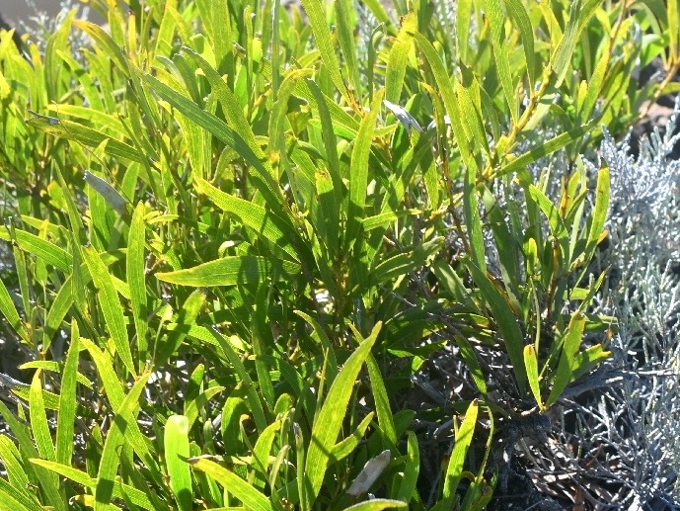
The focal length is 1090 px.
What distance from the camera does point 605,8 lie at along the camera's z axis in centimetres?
219

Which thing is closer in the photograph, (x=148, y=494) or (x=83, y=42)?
(x=148, y=494)

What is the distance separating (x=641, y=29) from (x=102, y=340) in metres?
1.21

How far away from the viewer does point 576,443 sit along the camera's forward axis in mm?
1597

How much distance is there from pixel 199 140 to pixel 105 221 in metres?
0.21

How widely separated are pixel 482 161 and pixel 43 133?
72 centimetres

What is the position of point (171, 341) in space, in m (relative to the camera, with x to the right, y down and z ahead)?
(-0.19, 0.09, 1.20)

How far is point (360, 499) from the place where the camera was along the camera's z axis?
3.68 feet

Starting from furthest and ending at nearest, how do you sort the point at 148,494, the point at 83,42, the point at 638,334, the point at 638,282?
the point at 83,42 > the point at 638,334 > the point at 638,282 > the point at 148,494

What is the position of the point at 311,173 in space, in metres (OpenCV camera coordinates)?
(-0.03, -0.09, 1.13)

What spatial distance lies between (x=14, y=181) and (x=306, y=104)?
22.5 inches

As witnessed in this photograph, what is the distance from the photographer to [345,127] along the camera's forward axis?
47.8 inches

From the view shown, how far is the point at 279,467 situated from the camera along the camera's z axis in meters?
1.03

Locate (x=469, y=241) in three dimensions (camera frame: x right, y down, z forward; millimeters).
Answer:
(160, -17, 1348)

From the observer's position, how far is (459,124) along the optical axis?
3.67 ft

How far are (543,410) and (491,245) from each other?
0.37 metres

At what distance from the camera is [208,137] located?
3.97 ft

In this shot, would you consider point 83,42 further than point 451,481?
Yes

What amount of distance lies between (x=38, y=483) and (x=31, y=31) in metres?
1.38

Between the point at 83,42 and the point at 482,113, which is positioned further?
the point at 83,42

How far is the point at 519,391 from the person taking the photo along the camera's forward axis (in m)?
1.34

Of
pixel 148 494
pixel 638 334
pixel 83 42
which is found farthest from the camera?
pixel 83 42

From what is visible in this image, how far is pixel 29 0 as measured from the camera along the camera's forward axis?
241 centimetres
